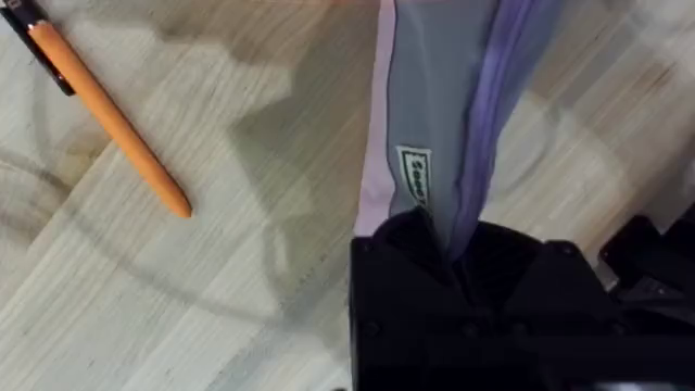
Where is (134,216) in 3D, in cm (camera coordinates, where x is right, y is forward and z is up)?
(-12.1, 22.7, -1.0)

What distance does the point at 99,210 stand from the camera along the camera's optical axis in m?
0.22

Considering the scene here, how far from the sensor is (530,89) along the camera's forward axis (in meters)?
0.26

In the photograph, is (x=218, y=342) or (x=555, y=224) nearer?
(x=218, y=342)

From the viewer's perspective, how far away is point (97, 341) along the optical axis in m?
0.24

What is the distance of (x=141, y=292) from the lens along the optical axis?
241 millimetres

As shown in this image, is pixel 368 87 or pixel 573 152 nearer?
pixel 368 87

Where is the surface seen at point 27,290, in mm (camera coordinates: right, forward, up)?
(-181, 225, -52)

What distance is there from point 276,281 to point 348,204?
6.9 cm

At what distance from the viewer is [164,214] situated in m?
0.23

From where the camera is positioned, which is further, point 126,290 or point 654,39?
point 654,39

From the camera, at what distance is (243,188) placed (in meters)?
0.24

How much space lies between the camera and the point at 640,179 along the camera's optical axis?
30.4 centimetres

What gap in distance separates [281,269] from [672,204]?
12.39 inches

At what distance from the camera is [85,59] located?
0.656 feet

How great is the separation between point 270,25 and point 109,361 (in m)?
0.23

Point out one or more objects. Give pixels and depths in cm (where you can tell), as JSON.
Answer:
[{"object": "orange pen", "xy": [109, 109], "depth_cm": 20.3}, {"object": "bag", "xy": [436, 109]}]

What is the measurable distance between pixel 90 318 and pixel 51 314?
0.067 feet
